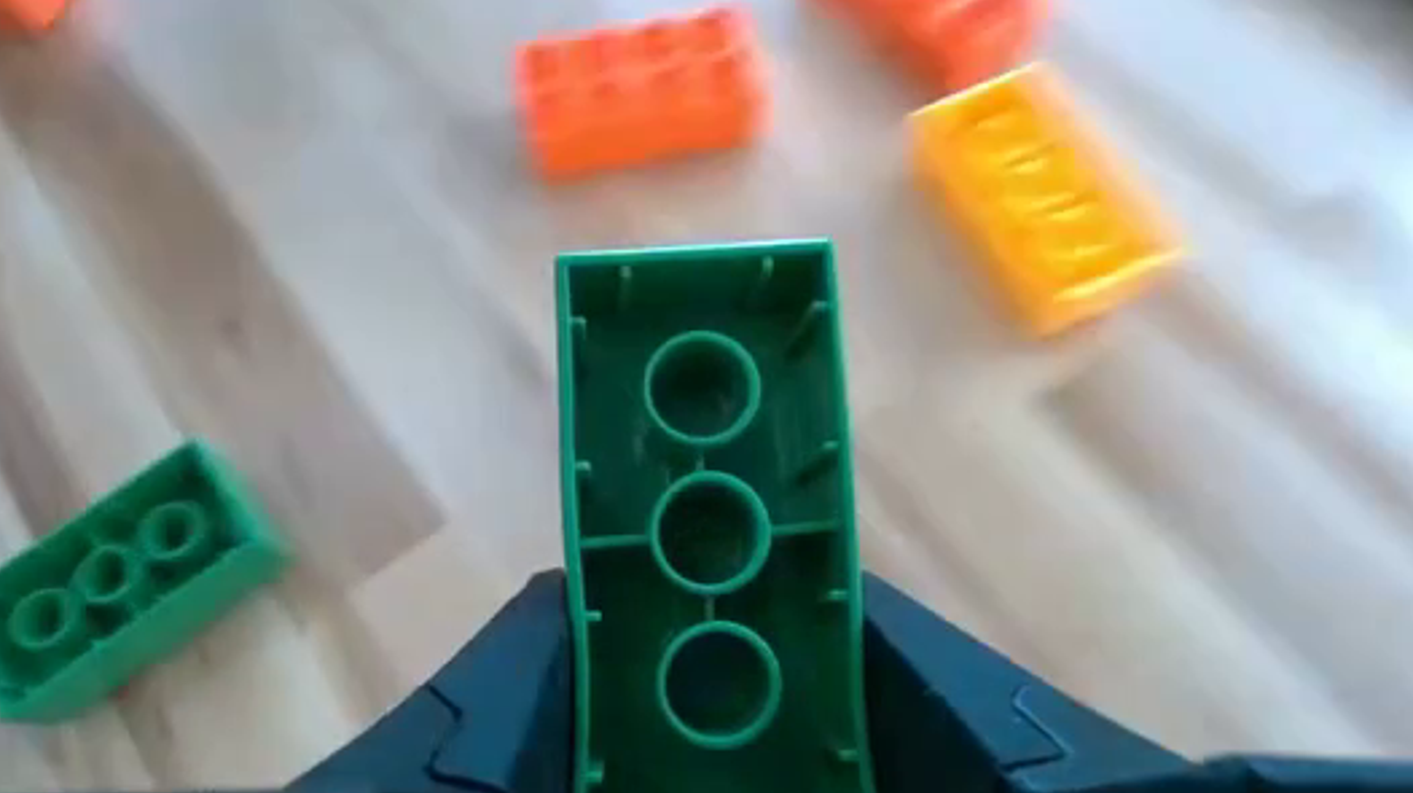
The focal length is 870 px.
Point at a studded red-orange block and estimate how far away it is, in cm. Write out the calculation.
Pixel: (640, 92)
Opposite edges: (523, 114), (758, 71)
Apparent size = √((758 - 523)² + (114 - 71)²) = 239 px
Physical size ≈ 6.5 cm
Depth = focal length × physical size / apparent size = 870 × 6.5 / 239 = 23.7 cm
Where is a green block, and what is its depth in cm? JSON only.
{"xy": [705, 444], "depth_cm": 9.3}
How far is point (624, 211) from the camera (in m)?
0.247
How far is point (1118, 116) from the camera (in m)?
0.254
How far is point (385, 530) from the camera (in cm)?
21.7
